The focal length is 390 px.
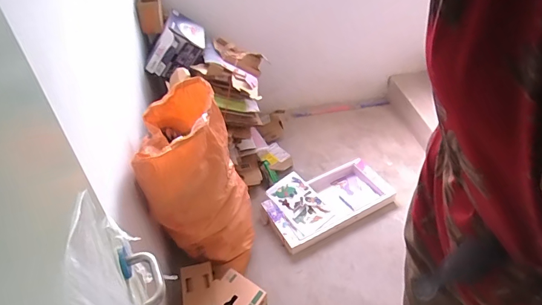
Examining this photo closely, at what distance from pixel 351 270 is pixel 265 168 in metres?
0.78

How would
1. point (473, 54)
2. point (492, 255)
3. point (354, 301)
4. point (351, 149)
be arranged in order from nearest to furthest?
point (473, 54)
point (492, 255)
point (354, 301)
point (351, 149)

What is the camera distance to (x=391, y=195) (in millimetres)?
2144

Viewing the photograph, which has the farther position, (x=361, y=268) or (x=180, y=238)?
(x=361, y=268)

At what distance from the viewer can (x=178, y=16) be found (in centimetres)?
212.1

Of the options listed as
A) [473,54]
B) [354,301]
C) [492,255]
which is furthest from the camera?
[354,301]

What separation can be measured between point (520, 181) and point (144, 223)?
1448 millimetres

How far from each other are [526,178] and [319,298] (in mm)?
1670

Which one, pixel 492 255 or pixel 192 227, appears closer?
pixel 492 255

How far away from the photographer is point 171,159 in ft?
4.30

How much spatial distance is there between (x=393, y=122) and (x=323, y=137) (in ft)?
1.94

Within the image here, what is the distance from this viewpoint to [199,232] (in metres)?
1.58

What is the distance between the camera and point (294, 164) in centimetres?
240.7

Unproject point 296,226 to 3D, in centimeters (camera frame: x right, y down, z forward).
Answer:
(13.5, 38.5, 203.1)

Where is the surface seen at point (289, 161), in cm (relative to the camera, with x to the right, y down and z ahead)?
(11.4, 5.8, 240.6)

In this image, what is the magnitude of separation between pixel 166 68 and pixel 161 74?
0.04 metres

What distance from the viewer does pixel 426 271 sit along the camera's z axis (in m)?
0.48

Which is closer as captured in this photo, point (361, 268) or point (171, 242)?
point (171, 242)

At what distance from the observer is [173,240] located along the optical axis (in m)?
1.68

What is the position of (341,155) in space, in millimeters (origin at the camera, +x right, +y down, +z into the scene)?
(453, 21, 2492)

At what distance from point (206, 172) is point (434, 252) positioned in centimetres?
107.2

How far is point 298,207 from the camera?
2096 millimetres

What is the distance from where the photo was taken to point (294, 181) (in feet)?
7.19
